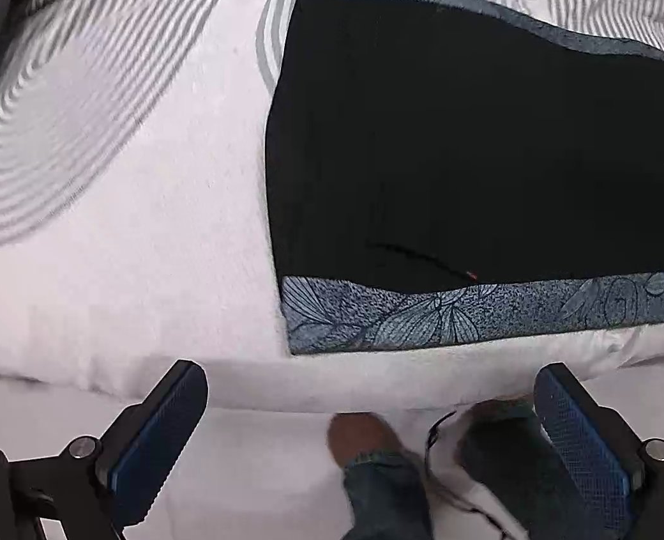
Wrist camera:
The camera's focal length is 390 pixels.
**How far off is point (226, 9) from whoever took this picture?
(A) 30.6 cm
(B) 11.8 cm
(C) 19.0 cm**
(A)

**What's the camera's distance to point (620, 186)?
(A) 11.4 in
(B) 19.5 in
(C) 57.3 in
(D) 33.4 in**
(A)

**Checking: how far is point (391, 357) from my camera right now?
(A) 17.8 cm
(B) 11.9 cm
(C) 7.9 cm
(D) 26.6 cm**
(D)

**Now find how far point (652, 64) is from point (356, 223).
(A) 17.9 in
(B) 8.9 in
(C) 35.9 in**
(A)

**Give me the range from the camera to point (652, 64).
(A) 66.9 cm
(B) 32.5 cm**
(B)

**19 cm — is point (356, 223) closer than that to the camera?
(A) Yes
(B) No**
(B)

